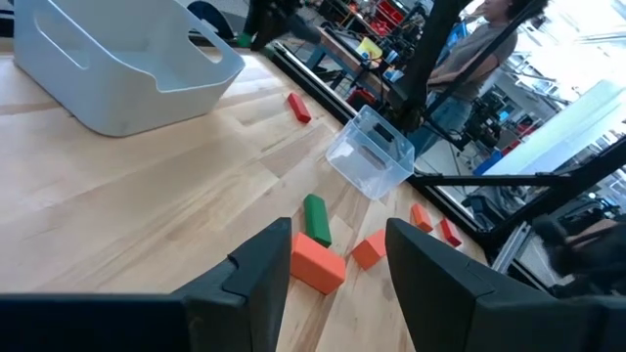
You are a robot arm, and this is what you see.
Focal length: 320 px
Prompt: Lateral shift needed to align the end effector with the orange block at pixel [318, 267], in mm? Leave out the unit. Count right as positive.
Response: -8

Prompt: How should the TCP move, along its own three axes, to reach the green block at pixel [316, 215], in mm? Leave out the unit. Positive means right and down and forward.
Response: (-10, +119, +253)

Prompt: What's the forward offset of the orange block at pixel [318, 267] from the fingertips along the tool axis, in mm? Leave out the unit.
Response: 162

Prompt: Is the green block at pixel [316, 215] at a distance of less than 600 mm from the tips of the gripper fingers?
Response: Yep

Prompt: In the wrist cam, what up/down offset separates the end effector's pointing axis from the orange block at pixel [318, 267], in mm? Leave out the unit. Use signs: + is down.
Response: +129

